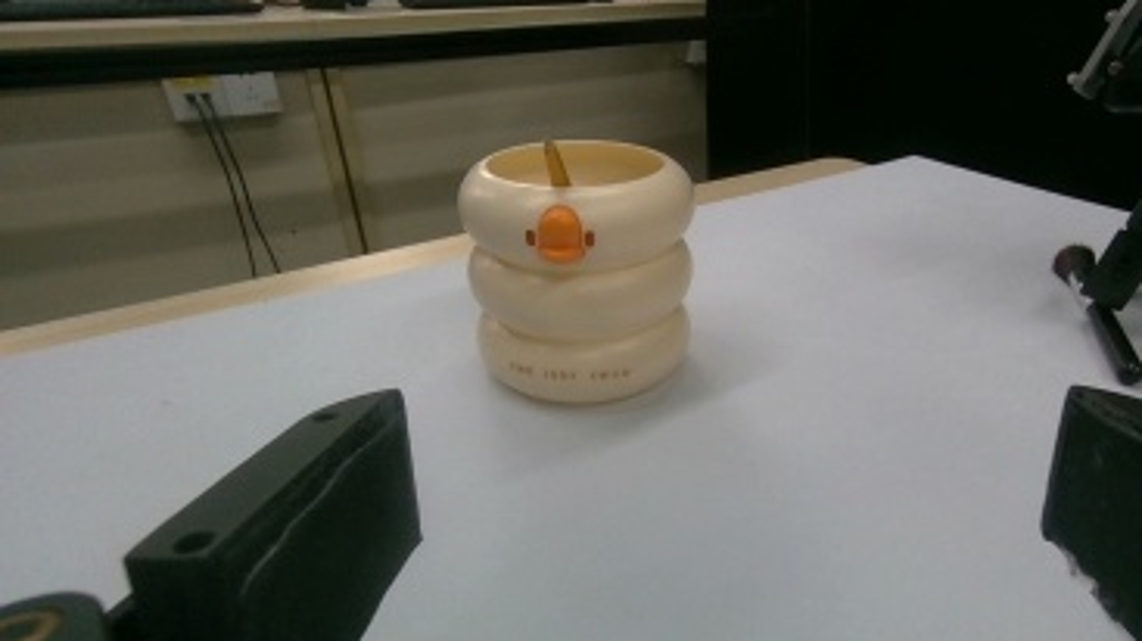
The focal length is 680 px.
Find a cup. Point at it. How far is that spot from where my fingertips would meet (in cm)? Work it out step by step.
Where the fingertips would meet: pixel (718, 415), depth ≈ 11.4 cm
Cup: pixel (580, 275), depth ≈ 27.2 cm
Forward = object depth - fingertip depth = 27.2 - 11.4 = 15.8 cm
Right of the fingertips ≈ -4.2 cm
Down from the fingertips ≈ -4.6 cm
Distance = √(forward² + right² + down²) = √(15.8² + (-4.2)² + (-4.6)²) = 17.0 cm
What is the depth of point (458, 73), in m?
1.464
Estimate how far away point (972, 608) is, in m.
0.214
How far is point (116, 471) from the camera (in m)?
0.269
